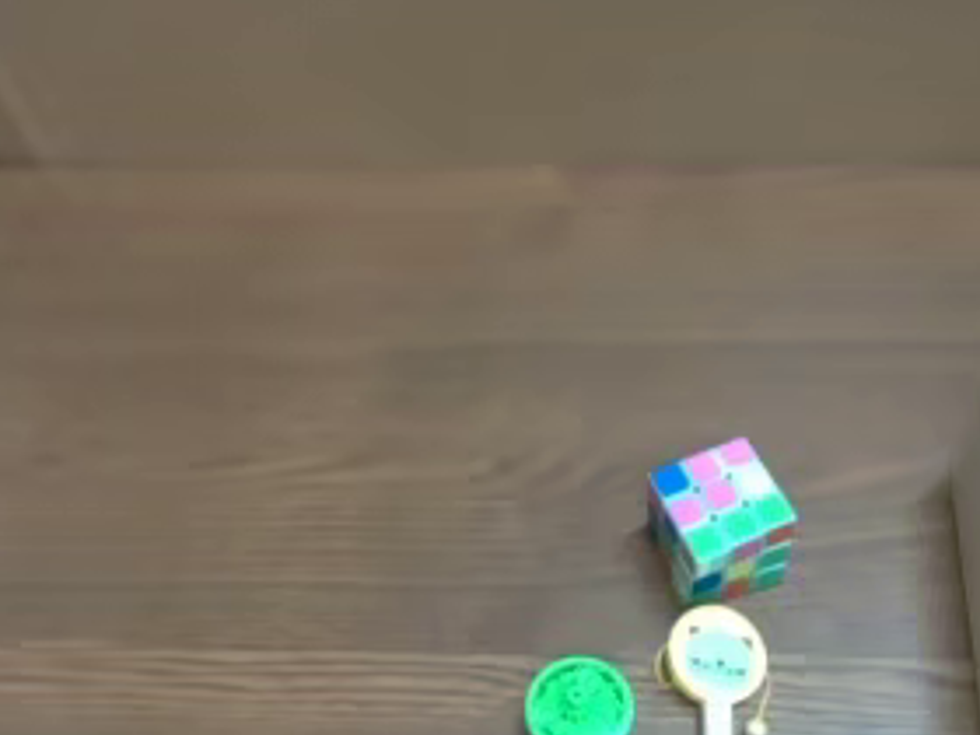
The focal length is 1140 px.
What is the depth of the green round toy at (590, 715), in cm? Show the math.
Actual size ≈ 5.1 cm
Opposite edges: (526, 715), (635, 715)
Apparent size = 635 − 526 = 109 px
Distance = focal length × actual size / apparent size = 1140 × 5.1 / 109 = 53.3 cm
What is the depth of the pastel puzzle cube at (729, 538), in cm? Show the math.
Actual size ≈ 7.5 cm
Opposite edges: (698, 452), (749, 590)
Apparent size = √((749 − 698)² + (590 − 452)²) = 147 px
Distance = focal length × actual size / apparent size = 1140 × 7.5 / 147 = 58.2 cm
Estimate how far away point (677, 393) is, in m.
0.673
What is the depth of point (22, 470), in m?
0.657
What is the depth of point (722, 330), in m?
0.699
